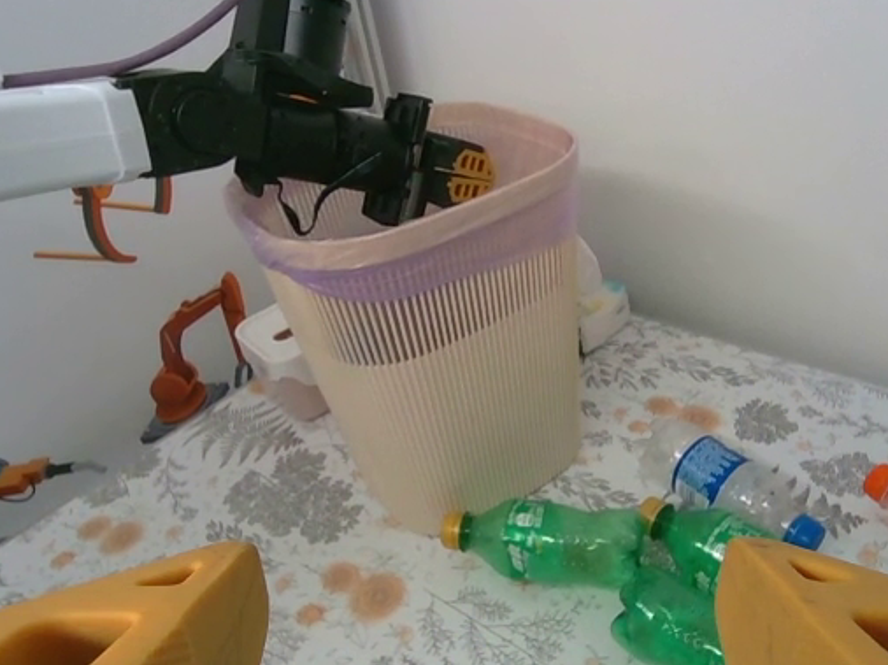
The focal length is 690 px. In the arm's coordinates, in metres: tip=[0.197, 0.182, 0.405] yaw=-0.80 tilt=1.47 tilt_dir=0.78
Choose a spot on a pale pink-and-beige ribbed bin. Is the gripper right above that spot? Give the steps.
Pale pink-and-beige ribbed bin: pixel (434, 323)
Where the gripper would land: below the picture
Error right in the picture ≈ -0.062 m
Error up in the picture ≈ 0.342 m
Picture right, in the arm's axes = (cos(yaw), sin(yaw)) = (cos(-0.80), sin(-0.80)) = (0.697, -0.717)
Picture up, in the arm's axes = (-sin(yaw), cos(yaw)) = (0.717, 0.697)
Move = error right × picture right + error up × picture up = -0.062 × (0.697, -0.717) + 0.342 × (0.717, 0.697) = (0.202, 0.283) m
New position = tip + move = (0.197, 0.182) + (0.202, 0.283) = (0.399, 0.465) m
Distance to move = √(0.202² + 0.283²) = 0.348 m
Lined up (within 0.02 m)? 0.348 ≥ 0.02, so no
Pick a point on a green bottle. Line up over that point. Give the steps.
Green bottle: pixel (546, 543)
Where the gripper would land: below the picture
Error right in the picture ≈ -0.008 m
Error up in the picture ≈ 0.289 m
Picture right, in the arm's axes = (cos(yaw), sin(yaw)) = (cos(-0.80), sin(-0.80)) = (0.697, -0.717)
Picture up, in the arm's axes = (-sin(yaw), cos(yaw)) = (0.717, 0.697)
Move = error right × picture right + error up × picture up = -0.008 × (0.697, -0.717) + 0.289 × (0.717, 0.697) = (0.202, 0.207) m
New position = tip + move = (0.197, 0.182) + (0.202, 0.207) = (0.399, 0.389) m
Distance to move = √(0.202² + 0.207²) = 0.289 m
Already lined up (within 0.02 m)? 0.289 ≥ 0.02, so no
